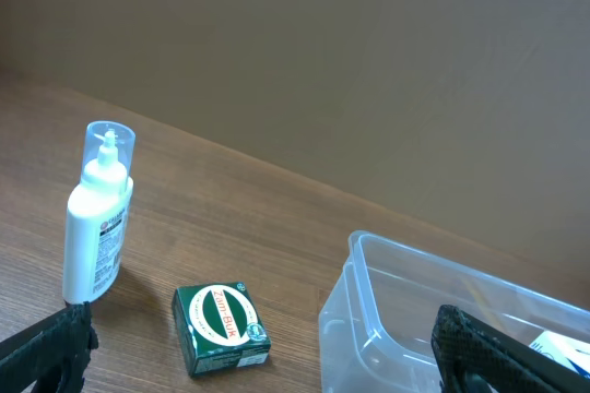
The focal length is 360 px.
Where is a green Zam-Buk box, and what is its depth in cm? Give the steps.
Location: (224, 340)
Opposite edges: (213, 283), (229, 367)
Apparent size = √((229 - 213)² + (367 - 283)²) = 86 px
Actual size ≈ 6.6 cm
Depth = focal length · actual size / apparent size = 360 · 6.6 / 86 = 27.6 cm
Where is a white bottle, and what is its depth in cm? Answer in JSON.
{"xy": [101, 197], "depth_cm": 23.0}
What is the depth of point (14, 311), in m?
0.249
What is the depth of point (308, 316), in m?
0.347
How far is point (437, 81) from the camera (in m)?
0.536
